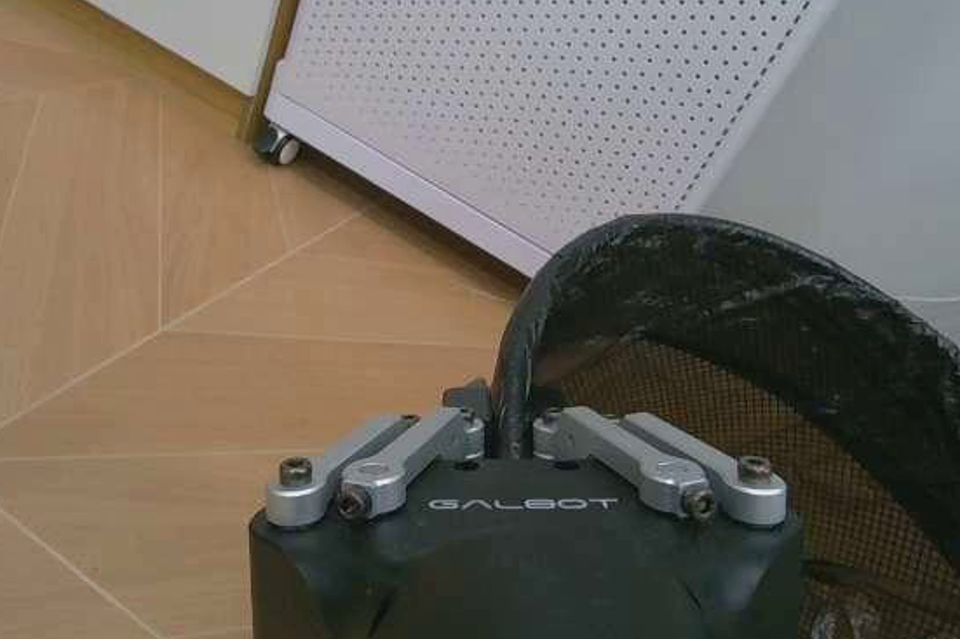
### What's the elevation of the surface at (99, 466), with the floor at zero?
~0.000 metres

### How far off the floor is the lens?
~0.475 metres

